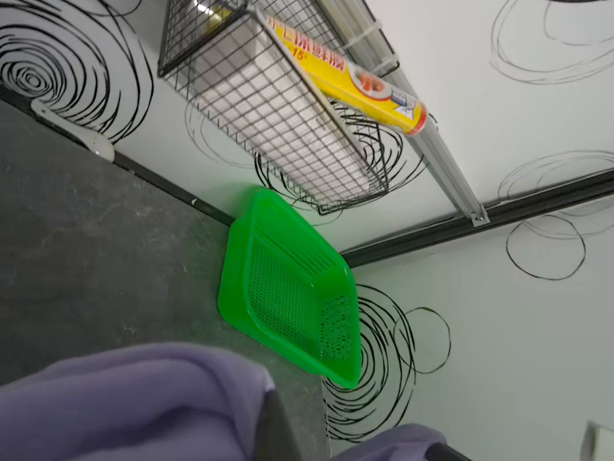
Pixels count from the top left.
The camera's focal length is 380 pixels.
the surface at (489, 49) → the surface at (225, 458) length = 56.5 centimetres
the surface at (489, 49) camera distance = 51.4 centimetres
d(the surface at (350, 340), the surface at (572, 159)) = 50.8 centimetres
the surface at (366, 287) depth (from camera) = 96.9 centimetres
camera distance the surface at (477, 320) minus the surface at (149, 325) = 29.0 centimetres
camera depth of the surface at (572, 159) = 73.9 centimetres
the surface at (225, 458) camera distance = 7.3 centimetres
